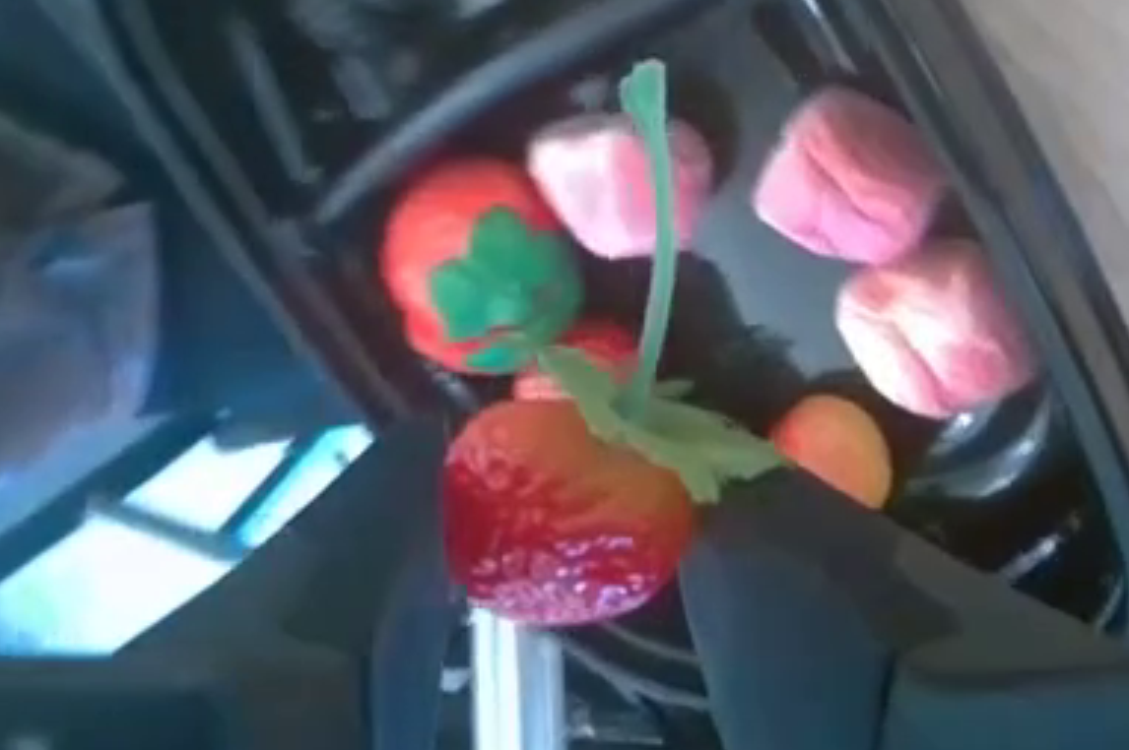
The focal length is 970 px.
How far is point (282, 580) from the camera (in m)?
0.07
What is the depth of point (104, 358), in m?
0.71
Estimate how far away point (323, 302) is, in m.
0.22
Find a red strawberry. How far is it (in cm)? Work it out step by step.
Location: (565, 512)
Edge pixels: (568, 403), (568, 624)
Size in pixels = 624 − 403 = 221 px
Actual size ≈ 2.1 cm
Depth = focal length × actual size / size in pixels = 970 × 2.1 / 221 = 9.2 cm
